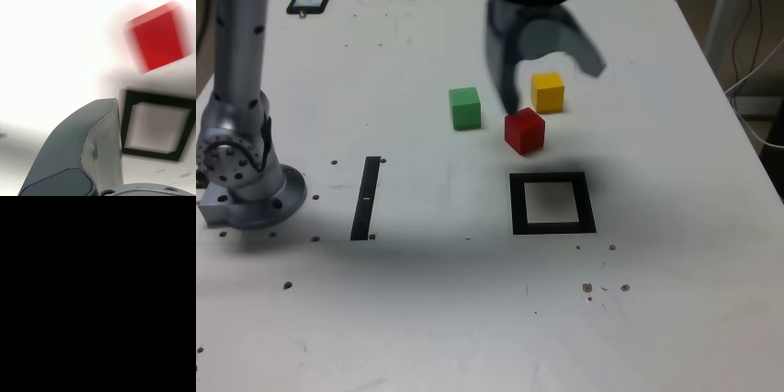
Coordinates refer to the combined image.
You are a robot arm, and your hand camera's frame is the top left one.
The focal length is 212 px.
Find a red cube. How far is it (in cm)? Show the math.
Position in the image: (158, 37)
Endpoints: (135, 45), (181, 28)
Size in the image = √((181 − 135)² + (45 − 28)²) = 49 px
Actual size ≈ 3.7 cm
Distance from the camera = focal length × actual size ÷ size in the image = 212 × 3.7 ÷ 49 = 16.0 cm
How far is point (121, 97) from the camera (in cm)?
24.9
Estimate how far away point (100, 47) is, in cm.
21.7
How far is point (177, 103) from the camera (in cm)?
24.7
